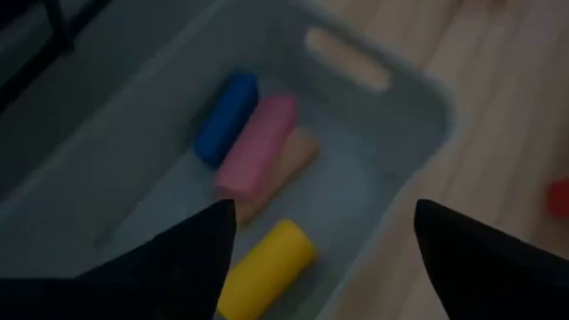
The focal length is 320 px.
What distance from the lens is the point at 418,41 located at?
0.257 metres

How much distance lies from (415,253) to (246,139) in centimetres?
13.3

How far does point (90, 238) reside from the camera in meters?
0.192

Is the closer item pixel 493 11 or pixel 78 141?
pixel 78 141

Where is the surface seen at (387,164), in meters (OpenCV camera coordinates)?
(0.072, 0.003, 0.221)

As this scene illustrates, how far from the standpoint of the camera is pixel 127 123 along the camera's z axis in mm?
168

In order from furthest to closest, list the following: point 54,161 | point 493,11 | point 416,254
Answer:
point 493,11 > point 416,254 > point 54,161

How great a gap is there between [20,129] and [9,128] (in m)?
0.039

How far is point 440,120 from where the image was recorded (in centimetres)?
15.7

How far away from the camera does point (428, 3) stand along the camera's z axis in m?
0.268

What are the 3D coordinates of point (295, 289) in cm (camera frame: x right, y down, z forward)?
(0.7, 8.1, 20.0)

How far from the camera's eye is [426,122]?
16.6 centimetres

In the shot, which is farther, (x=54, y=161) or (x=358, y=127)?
(x=358, y=127)

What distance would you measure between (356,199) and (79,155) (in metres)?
0.160

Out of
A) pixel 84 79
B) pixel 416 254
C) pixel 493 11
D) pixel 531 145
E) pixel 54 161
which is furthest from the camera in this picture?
pixel 84 79

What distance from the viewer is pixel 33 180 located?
0.464 ft

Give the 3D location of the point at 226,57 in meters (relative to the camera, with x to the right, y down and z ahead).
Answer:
(-0.036, -0.063, 0.199)

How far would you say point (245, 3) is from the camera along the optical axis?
177mm

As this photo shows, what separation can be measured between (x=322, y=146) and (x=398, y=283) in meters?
0.103

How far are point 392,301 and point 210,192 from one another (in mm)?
137

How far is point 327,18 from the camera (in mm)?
170

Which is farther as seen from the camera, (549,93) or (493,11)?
(493,11)

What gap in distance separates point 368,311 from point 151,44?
1.332 m
